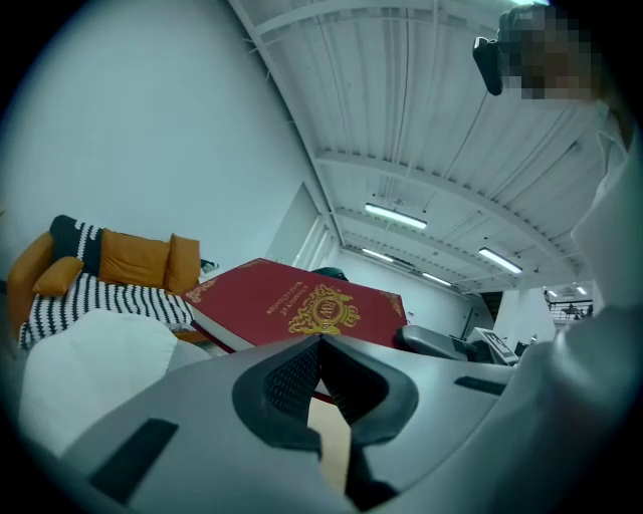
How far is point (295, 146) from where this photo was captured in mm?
2009

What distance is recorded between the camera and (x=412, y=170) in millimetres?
1766

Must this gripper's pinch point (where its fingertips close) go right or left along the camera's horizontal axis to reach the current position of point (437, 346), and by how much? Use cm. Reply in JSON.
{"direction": "right", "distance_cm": 10.4}

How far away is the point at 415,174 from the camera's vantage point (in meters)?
1.746

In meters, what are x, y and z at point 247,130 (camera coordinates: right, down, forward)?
(-0.796, -1.385, 1.236)

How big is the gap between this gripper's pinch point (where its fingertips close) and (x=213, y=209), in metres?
1.732

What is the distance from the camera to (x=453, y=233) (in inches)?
101.89

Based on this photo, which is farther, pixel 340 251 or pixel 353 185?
pixel 340 251

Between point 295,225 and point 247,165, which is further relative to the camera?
point 295,225

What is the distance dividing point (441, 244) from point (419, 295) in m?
2.574

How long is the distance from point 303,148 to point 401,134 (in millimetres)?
1531

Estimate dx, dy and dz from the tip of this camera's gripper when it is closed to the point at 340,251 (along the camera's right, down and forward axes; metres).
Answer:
(0.728, -0.324, 5.878)

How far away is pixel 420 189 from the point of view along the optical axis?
208.2cm

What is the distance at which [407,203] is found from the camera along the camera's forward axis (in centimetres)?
258.3

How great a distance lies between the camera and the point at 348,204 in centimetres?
367.8

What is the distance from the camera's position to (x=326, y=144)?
2.074 metres

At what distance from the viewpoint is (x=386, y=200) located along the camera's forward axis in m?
2.813

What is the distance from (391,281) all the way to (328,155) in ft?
15.502

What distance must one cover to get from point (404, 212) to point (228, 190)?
3139 millimetres

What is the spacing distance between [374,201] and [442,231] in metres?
1.661

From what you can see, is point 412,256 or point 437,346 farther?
point 412,256

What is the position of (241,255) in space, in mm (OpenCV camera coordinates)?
(-1078, -37, 1896)

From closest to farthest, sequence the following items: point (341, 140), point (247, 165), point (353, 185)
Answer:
point (247, 165)
point (341, 140)
point (353, 185)

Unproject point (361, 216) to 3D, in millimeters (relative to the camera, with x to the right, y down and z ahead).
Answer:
(1046, -1113, 3851)

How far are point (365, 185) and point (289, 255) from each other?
83.86 inches

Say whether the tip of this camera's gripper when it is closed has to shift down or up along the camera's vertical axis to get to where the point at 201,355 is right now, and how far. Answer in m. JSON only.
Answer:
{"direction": "down", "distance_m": 0.417}

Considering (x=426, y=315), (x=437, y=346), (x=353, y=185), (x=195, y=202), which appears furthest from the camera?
(x=426, y=315)
